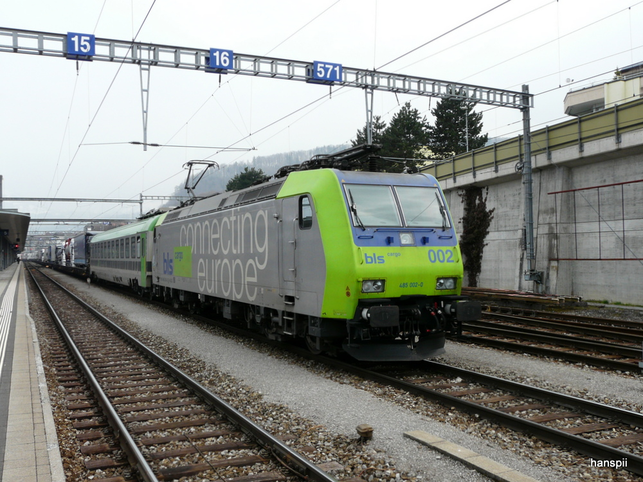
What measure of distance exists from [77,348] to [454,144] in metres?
35.6

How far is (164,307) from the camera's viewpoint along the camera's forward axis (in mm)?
19141

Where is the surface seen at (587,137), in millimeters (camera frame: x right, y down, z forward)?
(9451, -3668, 18375)

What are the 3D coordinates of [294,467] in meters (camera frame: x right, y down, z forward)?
(-0.25, 2.11, 4.82)

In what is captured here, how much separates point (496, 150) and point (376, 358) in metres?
17.6

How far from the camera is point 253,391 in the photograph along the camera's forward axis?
7605 millimetres

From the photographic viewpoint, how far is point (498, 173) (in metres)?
22.7

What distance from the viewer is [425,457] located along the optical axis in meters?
4.99

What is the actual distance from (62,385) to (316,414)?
4.64 meters

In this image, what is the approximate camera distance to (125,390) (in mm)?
7992

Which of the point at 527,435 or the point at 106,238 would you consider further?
the point at 106,238

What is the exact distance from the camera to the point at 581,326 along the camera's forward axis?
12.4 metres

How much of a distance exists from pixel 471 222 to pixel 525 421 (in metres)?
20.2

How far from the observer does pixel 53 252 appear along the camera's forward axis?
79.2m

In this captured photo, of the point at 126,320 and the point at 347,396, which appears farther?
the point at 126,320

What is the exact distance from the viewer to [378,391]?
730 cm

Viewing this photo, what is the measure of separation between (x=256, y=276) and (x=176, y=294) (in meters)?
7.80

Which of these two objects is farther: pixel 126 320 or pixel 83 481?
pixel 126 320

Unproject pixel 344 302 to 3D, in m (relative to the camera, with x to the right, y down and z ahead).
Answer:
(0.34, 0.93, 7.80)

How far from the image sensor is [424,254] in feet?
27.7

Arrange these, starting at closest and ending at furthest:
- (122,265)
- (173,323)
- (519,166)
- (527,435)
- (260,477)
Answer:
(260,477)
(527,435)
(173,323)
(519,166)
(122,265)

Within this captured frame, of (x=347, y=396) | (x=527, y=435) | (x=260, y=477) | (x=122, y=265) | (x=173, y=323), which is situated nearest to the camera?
(x=260, y=477)

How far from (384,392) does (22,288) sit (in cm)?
2852
